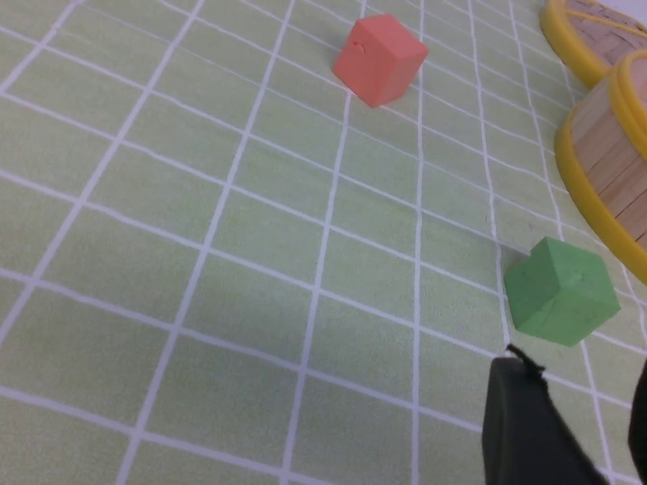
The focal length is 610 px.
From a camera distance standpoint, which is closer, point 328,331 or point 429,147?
point 328,331

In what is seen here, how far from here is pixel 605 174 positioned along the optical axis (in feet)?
1.231

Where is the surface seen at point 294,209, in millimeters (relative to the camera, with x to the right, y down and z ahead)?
(-13, -15, 275)

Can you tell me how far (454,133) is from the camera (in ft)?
1.256

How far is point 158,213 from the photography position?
240 mm

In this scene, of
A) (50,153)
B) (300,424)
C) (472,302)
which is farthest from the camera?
(472,302)

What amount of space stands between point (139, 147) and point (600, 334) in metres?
0.245

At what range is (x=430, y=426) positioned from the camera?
23.0 centimetres

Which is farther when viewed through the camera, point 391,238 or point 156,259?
point 391,238

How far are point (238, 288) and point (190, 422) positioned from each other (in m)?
0.057

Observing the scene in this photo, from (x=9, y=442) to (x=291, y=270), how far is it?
0.117 metres

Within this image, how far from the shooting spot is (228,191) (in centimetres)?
26.5

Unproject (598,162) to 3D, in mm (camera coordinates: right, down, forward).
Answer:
(175, -51, 382)

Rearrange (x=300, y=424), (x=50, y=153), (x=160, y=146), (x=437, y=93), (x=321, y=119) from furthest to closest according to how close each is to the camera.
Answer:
(x=437, y=93) → (x=321, y=119) → (x=160, y=146) → (x=50, y=153) → (x=300, y=424)

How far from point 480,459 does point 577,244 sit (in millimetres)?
180

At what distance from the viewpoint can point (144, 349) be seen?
0.201 m

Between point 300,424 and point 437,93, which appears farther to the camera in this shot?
point 437,93

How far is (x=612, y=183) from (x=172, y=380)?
0.296 m

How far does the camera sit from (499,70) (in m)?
0.476

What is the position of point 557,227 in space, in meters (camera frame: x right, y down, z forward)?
(0.142, -0.009, 0.364)

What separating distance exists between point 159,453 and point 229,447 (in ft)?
0.071

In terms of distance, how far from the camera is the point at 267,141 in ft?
0.976

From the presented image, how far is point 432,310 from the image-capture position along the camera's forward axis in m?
0.271
